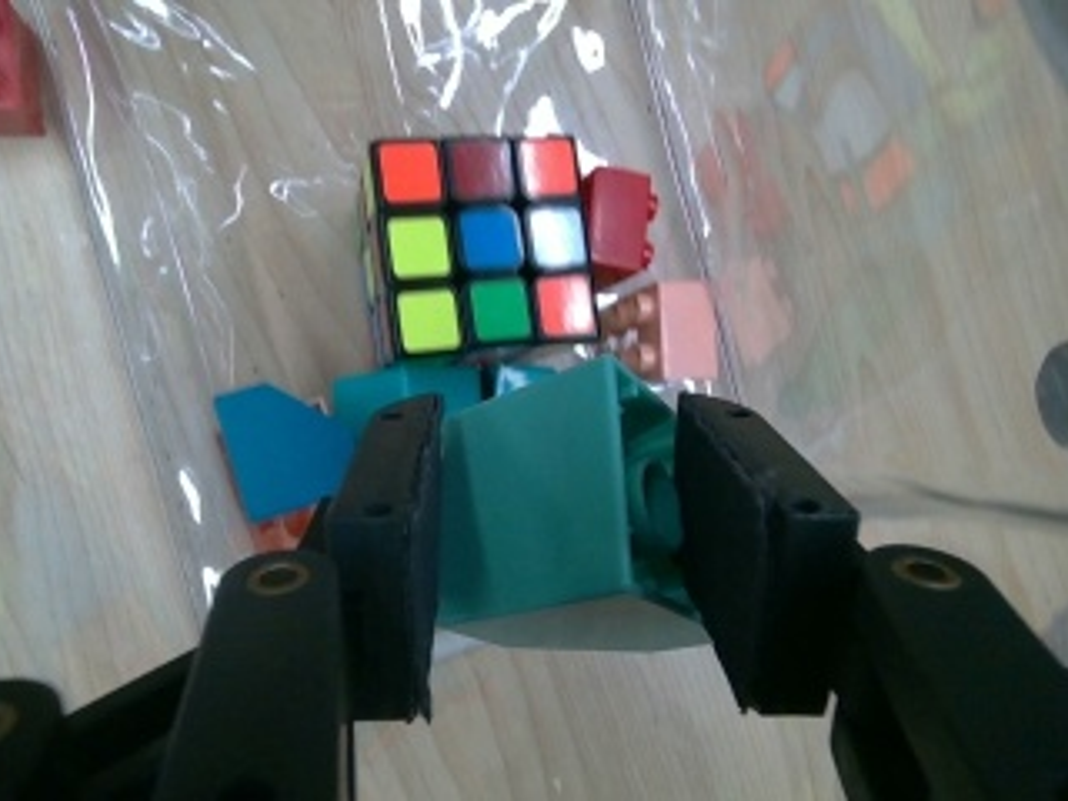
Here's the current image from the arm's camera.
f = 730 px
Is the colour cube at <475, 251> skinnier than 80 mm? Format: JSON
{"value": true}
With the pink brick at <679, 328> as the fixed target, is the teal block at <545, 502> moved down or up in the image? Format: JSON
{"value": "up"}
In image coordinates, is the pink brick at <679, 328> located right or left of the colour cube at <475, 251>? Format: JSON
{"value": "right"}
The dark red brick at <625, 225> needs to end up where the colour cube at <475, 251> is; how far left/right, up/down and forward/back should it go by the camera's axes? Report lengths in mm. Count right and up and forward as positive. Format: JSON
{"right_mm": -45, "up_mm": -16, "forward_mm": -39}
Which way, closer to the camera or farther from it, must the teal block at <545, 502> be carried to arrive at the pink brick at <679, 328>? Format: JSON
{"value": "farther"}
